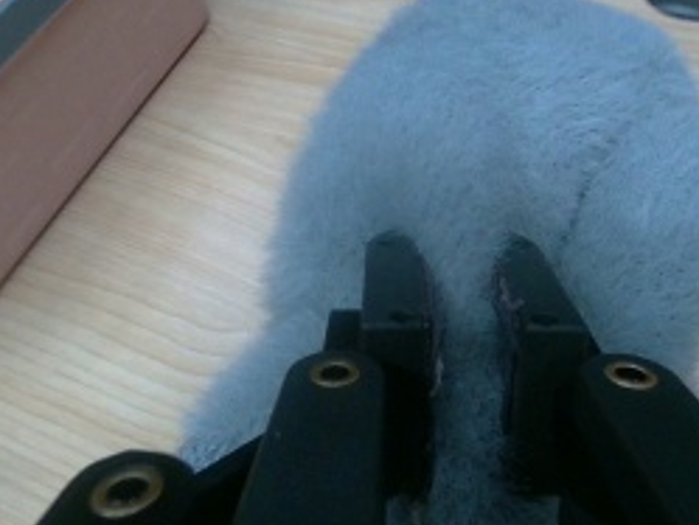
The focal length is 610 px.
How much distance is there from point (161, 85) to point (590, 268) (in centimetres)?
27.8

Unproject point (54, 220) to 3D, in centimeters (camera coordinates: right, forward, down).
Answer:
(-13.3, 28.5, -1.9)

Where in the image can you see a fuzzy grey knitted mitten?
(523, 153)

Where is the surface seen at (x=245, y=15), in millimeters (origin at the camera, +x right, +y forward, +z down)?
(-58, 348, -141)

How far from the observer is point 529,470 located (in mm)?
78

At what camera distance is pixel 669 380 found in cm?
6.8

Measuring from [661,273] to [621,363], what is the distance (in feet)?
0.126

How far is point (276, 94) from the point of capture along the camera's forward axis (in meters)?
0.310

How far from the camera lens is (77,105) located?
0.273 metres

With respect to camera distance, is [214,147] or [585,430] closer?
[585,430]

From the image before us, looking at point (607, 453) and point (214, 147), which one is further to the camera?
point (214, 147)

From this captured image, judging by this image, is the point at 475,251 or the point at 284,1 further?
the point at 284,1

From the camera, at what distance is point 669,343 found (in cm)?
10.3

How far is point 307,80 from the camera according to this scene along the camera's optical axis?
1.025ft

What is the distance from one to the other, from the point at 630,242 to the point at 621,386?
0.042 metres

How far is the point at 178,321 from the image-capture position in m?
0.249

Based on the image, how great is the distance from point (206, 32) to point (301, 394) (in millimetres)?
320

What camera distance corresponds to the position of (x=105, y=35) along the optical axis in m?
0.274
